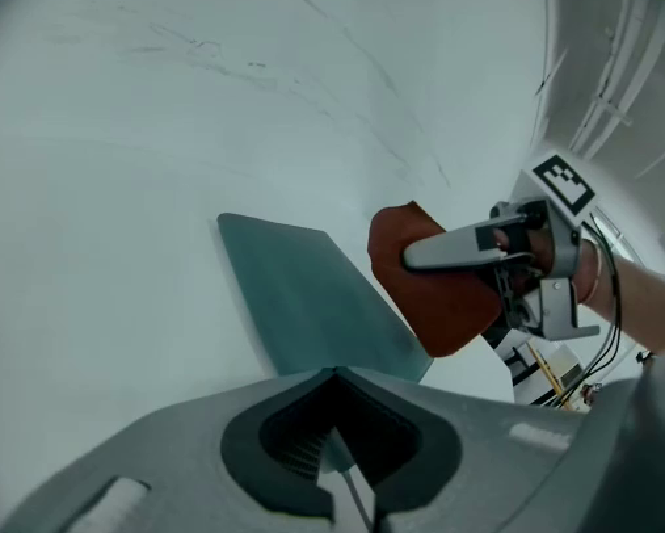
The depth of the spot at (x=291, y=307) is 0.156 m.
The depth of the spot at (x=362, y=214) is 0.615 m.
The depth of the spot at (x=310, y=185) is 0.432 m.
